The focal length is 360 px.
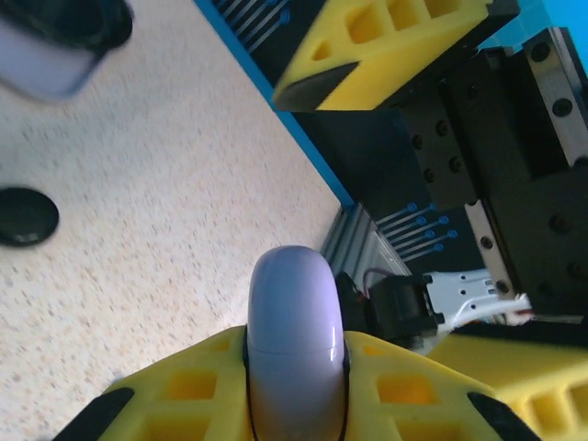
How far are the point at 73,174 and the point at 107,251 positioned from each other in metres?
0.08

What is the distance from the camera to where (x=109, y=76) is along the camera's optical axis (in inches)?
15.37

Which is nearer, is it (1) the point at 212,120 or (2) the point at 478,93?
(2) the point at 478,93

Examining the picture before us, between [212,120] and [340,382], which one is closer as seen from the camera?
[340,382]

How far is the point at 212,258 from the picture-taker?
1.307 ft

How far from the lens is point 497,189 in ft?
0.45

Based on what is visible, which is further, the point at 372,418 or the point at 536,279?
the point at 536,279

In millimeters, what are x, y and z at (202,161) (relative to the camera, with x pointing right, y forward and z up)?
(-114, 448, 74)

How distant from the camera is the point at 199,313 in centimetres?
35.8

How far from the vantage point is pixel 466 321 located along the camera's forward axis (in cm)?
39.4

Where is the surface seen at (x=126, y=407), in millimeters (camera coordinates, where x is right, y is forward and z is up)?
(-29, 62, -33)

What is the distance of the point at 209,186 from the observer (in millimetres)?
440

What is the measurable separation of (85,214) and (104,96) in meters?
0.14

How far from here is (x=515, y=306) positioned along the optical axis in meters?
0.39

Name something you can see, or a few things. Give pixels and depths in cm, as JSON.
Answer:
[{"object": "black round case", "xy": [23, 216], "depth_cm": 25.8}, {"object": "closed lavender charging case", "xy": [294, 341], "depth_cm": 7.0}]

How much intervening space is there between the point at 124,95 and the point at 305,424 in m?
0.42

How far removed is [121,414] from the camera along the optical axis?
6.0 cm

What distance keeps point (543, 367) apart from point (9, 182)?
1.143ft
